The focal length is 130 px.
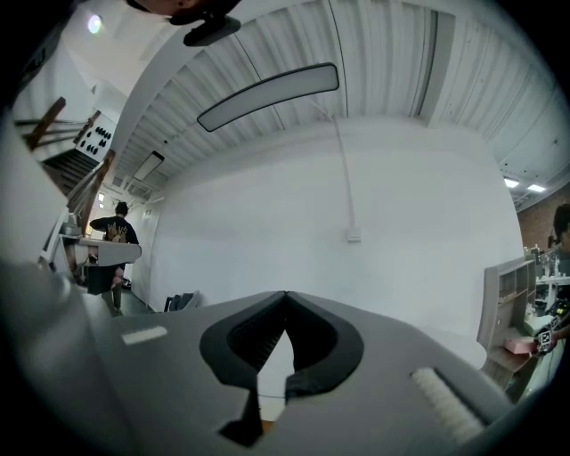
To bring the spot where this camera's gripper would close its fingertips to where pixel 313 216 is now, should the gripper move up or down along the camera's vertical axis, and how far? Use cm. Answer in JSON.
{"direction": "up", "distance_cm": 12.1}

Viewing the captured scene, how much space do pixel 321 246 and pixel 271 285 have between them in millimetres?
446

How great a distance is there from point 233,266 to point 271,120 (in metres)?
1.51

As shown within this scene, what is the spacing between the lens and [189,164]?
1842 millimetres

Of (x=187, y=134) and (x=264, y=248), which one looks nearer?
(x=264, y=248)

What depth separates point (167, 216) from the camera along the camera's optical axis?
5.515 feet

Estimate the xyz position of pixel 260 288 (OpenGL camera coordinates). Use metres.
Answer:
(-0.203, -0.449, -0.915)

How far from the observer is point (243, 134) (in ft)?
4.56

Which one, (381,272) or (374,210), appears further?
(374,210)

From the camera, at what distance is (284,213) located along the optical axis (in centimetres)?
101.1

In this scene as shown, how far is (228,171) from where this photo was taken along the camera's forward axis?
1.40 m

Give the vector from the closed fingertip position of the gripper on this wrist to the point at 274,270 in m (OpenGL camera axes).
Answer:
(-0.090, -0.256, -0.809)

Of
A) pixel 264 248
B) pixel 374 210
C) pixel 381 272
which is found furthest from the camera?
pixel 264 248

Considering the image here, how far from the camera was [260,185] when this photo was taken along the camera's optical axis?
3.832ft

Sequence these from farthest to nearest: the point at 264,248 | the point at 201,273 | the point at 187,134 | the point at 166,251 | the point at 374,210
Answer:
the point at 166,251 → the point at 187,134 → the point at 201,273 → the point at 264,248 → the point at 374,210

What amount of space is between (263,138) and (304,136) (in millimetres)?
508

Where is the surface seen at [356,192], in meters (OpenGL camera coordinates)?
(0.482, 0.239, -0.874)

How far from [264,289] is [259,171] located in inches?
40.94

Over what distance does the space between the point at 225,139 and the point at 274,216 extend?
1.32m

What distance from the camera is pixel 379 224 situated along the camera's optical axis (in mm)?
769

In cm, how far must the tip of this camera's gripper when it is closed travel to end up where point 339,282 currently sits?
78.5

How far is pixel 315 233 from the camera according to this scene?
0.89 m

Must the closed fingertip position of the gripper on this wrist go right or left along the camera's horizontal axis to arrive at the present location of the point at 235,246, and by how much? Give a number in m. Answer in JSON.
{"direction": "left", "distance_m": 0.440}

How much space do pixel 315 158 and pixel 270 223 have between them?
67.9cm

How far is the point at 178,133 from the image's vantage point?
48.49 inches

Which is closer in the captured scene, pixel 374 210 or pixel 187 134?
pixel 374 210

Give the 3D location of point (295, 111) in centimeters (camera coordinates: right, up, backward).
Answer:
(6.8, 115.8, -110.8)
